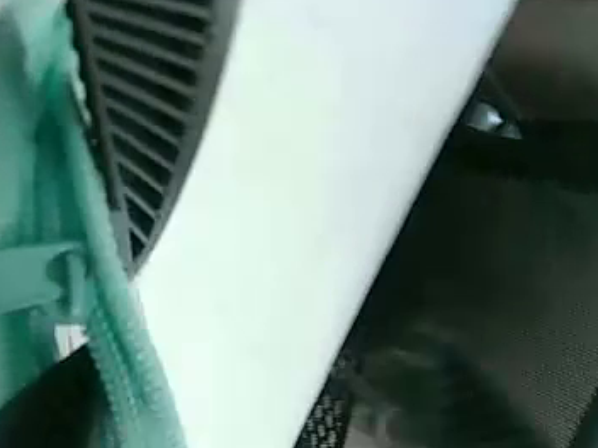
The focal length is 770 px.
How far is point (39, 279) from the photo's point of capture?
0.389 ft

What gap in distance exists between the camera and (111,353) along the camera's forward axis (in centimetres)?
11.9

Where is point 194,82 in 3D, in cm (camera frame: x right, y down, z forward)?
(-1.7, -2.4, 12.9)

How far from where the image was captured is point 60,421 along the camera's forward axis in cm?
10.9

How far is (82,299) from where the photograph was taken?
120 mm

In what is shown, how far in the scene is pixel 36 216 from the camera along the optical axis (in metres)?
0.123

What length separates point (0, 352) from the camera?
12.3 cm

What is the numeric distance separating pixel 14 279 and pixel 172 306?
1.185ft

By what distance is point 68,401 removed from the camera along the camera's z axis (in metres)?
0.114

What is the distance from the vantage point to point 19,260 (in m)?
0.117

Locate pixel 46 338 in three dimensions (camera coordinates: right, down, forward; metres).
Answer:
(-0.043, 0.019, 0.126)

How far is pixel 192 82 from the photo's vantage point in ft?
0.422

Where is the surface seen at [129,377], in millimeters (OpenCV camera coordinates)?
(-27, 24, 119)
